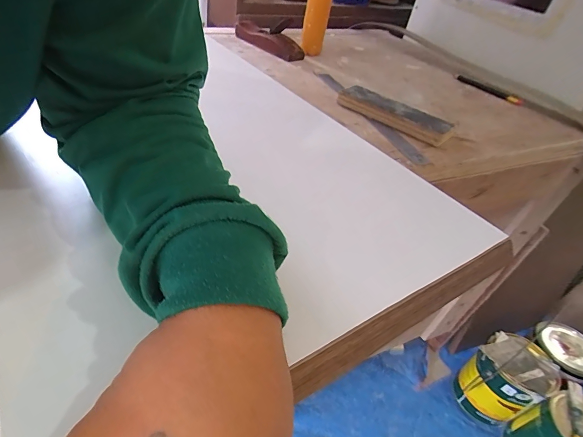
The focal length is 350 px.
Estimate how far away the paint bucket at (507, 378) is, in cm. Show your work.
Edge pixels: (463, 409), (540, 348)
Real span ≈ 26.8 cm
Span in pixels = √((540 − 463)² + (409 − 348)²) = 98 px
Depth = focal length × real span / span in pixels = 350 × 26.8 / 98 = 95.7 cm
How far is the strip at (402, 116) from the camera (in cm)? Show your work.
Edge pixels: (340, 91), (450, 137)
Real span ≈ 18.7 cm
Span in pixels = √((450 − 340)² + (137 − 91)²) = 119 px
Depth = focal length × real span / span in pixels = 350 × 18.7 / 119 = 55.0 cm
